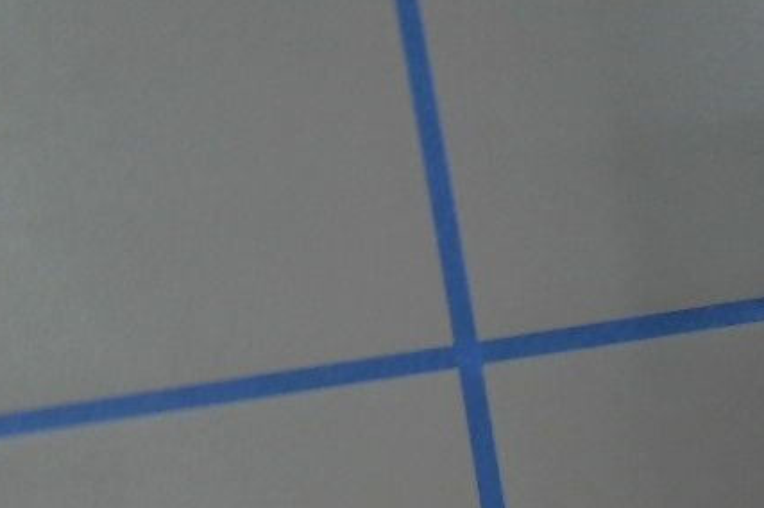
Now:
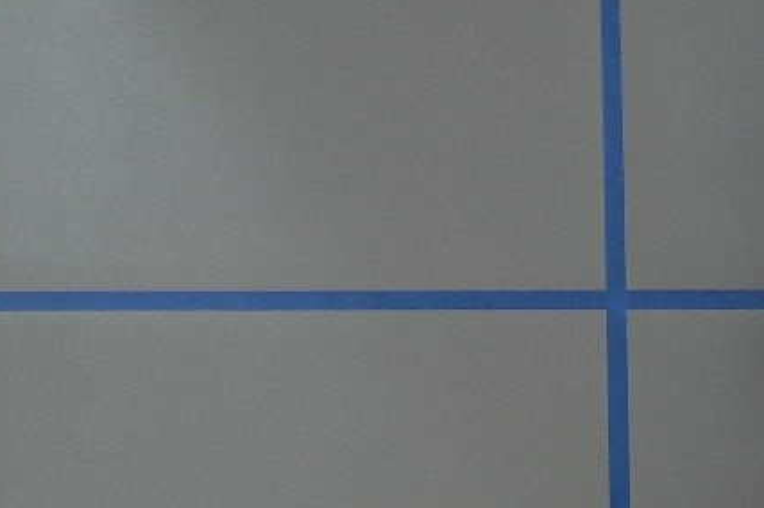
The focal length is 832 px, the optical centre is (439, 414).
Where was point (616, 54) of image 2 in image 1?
[425, 55]
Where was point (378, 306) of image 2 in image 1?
[186, 406]
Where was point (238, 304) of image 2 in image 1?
[17, 430]
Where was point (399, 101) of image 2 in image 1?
[172, 150]
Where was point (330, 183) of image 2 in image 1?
[104, 265]
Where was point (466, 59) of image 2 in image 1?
[245, 88]
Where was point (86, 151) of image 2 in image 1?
out of view
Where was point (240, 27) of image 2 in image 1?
out of view
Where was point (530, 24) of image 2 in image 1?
[316, 32]
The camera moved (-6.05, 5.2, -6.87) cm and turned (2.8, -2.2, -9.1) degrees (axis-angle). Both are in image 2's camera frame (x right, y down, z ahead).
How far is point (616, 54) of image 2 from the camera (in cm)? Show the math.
Match in image 1: (425, 55)
Lens distortion: small
With the camera's turn undone = (425, 55) rotated by (-2.8, 2.2, 9.1) degrees = (510, 106)
Shift in x = 510 - 616 = -106 px
Pixels from centre = 510 - 439 = 71 px
Depth = (focal length * move right - pixels from centre * move ahead) / shift = (832 * (-6.05) - 71 * (-6.87)) / (-106) = (-5033.6 - (-487.77)) / (-106) = -4545.83 / (-106) = 42.9 cm
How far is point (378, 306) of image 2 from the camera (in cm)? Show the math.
Match in image 1: (186, 406)
Lens distortion: small
With the camera's turn undone = (186, 406) rotated by (-2.8, 2.2, 9.1) degrees = (222, 409)
Shift in x = 222 - 378 = -156 px
Pixels from centre = 222 - 439 = -217 px
Depth = (focal length * move right - pixels from centre * move ahead) / shift = (832 * (-6.05) - (-217) * (-6.87)) / (-156) = (-5033.6 - 1490.79) / (-156) = -6524.39 / (-156) = 41.8 cm
